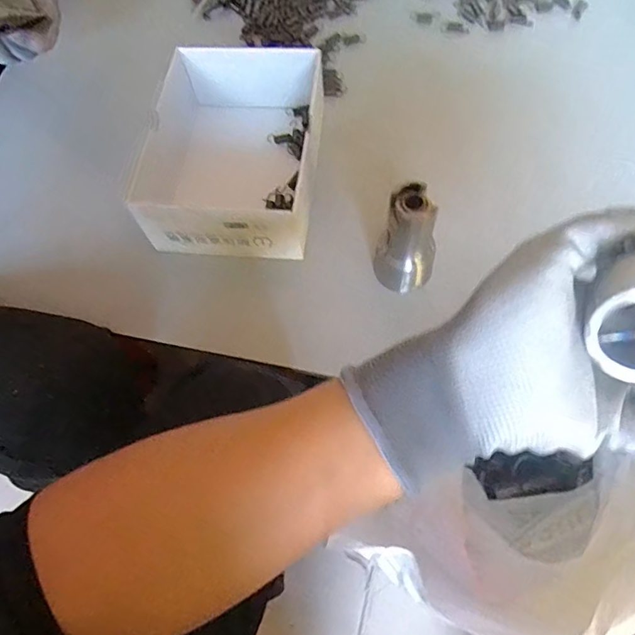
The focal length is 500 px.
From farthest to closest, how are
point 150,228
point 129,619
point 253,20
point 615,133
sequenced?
point 253,20
point 615,133
point 150,228
point 129,619

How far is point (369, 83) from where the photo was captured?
1.687ft

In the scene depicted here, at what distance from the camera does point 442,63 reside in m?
0.520

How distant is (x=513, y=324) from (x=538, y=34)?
45.3 cm

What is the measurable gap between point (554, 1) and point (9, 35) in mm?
525

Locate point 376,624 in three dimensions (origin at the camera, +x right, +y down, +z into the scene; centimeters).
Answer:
(8.3, 43.4, 70.4)

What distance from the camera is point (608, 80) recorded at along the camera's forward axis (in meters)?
0.496

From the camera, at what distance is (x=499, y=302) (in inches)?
8.40

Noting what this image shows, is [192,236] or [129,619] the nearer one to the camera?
[129,619]

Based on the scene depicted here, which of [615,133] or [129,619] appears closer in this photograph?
[129,619]

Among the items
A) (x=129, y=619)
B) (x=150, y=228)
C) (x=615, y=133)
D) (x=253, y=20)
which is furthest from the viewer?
(x=253, y=20)

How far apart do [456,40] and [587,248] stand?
0.401 metres

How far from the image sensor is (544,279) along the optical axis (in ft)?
0.697

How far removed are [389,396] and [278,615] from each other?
0.608 m

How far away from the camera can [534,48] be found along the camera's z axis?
20.25 inches

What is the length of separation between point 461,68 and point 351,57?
0.115 m

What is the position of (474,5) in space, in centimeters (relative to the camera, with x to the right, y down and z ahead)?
(17.0, -33.6, 53.7)

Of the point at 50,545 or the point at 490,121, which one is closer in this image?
the point at 50,545

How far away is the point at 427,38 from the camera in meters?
0.532

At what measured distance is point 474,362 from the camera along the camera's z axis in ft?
0.699

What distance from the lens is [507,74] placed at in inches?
20.03

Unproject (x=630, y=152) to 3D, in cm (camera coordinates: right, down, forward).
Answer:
(29.0, -15.3, 46.3)

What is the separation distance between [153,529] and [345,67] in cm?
47.6
